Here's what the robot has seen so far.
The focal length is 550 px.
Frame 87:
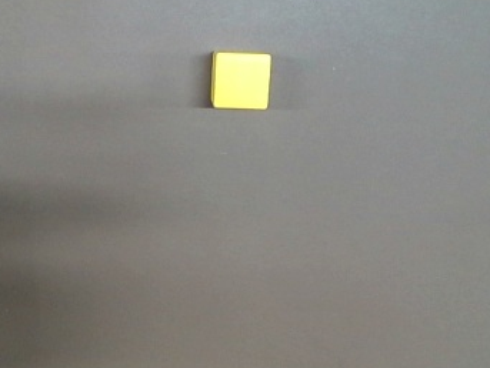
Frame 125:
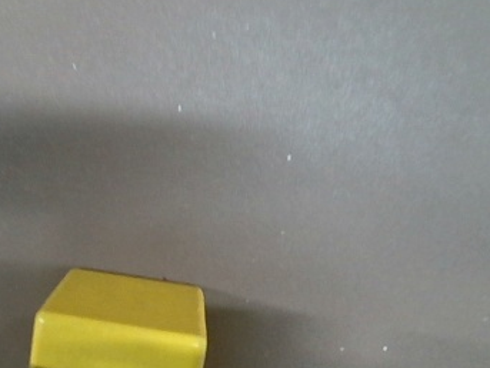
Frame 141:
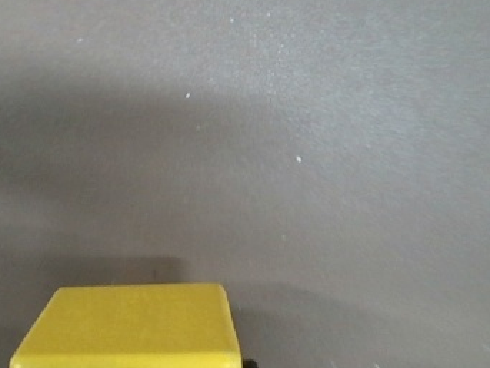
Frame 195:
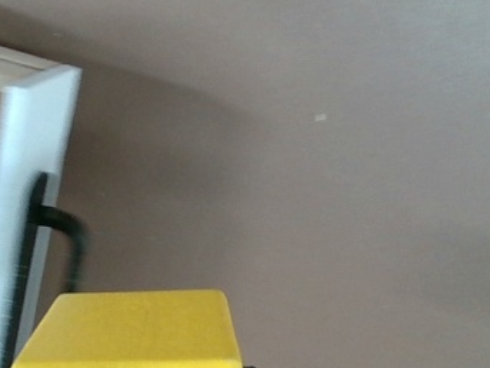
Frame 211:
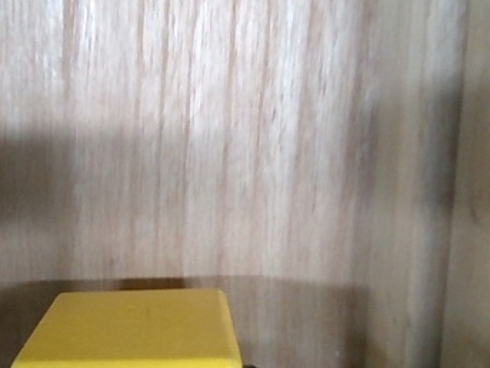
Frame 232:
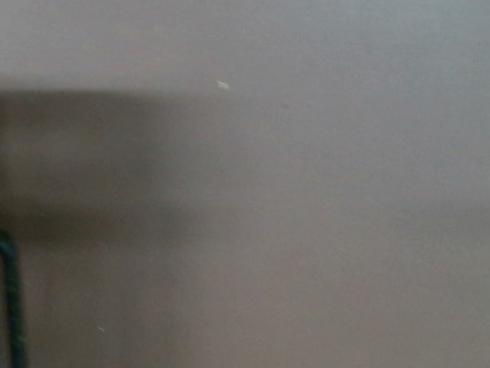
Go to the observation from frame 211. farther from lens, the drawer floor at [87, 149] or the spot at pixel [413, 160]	The drawer floor at [87, 149].
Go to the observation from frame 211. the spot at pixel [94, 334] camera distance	4.9 inches.
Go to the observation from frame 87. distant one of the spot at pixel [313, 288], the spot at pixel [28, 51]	The spot at pixel [313, 288].
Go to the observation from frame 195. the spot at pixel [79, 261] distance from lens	11.9 inches.
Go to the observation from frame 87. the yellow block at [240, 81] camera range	20.7 inches.
